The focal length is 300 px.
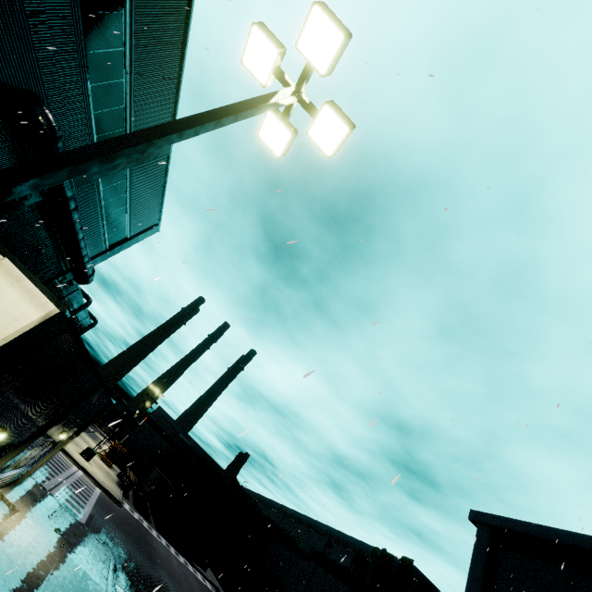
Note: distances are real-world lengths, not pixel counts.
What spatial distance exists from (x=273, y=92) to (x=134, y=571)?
26.2 meters

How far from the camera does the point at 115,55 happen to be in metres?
10.7

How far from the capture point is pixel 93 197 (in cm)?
1526

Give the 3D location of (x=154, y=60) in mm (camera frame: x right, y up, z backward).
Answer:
(-5629, 9395, -11812)

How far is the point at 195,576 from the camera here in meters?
31.1

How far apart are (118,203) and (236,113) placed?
16.4 meters

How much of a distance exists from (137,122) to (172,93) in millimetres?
2122

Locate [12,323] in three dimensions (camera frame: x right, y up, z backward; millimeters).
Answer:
(-3545, -341, -3701)

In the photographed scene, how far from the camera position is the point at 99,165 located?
10.4 ft

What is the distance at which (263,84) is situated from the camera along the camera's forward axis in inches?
219

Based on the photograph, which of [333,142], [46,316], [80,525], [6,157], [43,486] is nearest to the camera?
[46,316]

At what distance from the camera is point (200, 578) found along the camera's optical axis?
106ft

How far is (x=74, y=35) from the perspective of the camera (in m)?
9.15

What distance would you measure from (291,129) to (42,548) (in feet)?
56.3

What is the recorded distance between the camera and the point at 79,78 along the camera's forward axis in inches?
402

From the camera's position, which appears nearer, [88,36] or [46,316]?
[46,316]

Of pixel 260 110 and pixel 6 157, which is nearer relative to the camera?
pixel 260 110

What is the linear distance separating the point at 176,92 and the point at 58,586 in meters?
20.1

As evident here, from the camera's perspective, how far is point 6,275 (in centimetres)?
386

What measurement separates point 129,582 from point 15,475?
934cm

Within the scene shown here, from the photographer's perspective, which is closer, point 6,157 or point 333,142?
point 333,142

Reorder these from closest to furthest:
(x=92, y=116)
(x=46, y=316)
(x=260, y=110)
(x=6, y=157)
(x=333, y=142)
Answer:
(x=46, y=316), (x=260, y=110), (x=333, y=142), (x=6, y=157), (x=92, y=116)

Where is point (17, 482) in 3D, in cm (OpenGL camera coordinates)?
(-1327, -887, -1409)
